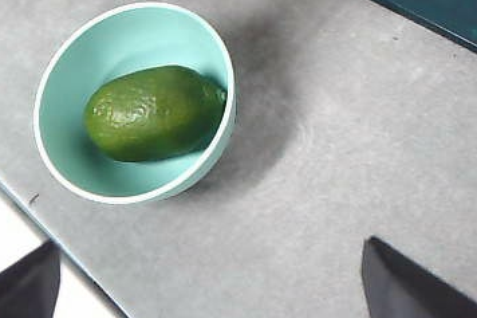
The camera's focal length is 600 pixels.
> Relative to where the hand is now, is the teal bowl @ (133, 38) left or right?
left
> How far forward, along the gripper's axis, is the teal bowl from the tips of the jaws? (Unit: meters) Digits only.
0.265
